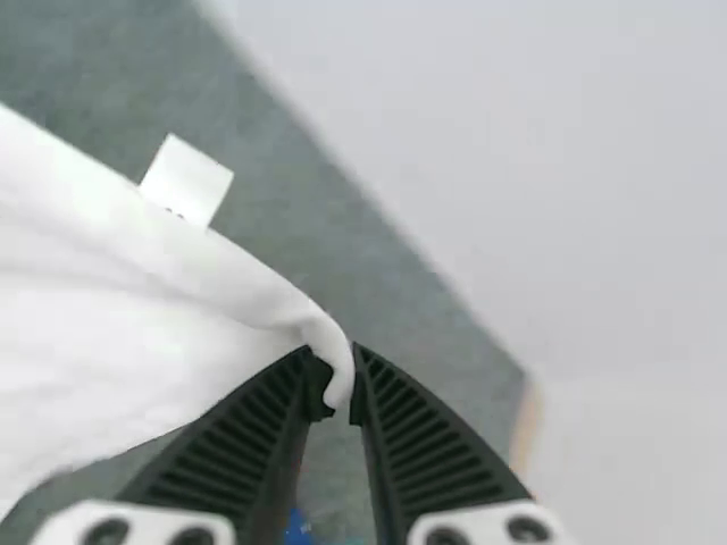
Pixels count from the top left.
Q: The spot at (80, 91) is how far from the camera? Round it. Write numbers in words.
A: thirty-two centimetres
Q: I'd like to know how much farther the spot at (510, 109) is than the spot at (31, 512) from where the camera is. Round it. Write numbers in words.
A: nine centimetres
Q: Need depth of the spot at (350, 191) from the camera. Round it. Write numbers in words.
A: forty-six centimetres
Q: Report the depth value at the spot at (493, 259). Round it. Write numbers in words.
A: forty-seven centimetres
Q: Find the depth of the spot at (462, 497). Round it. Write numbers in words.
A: eight centimetres
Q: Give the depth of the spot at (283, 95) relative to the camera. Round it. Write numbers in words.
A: forty-two centimetres
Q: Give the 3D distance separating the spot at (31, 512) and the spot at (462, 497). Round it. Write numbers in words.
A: twenty-eight centimetres
